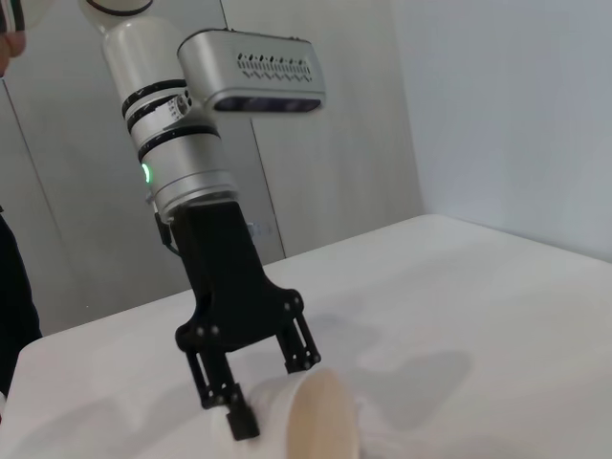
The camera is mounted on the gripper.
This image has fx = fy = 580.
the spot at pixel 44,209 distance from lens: 1.607 m
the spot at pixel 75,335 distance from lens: 0.684 m
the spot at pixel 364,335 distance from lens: 0.543 m
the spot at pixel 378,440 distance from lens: 0.397 m
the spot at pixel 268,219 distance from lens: 1.850 m
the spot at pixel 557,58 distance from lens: 0.560 m
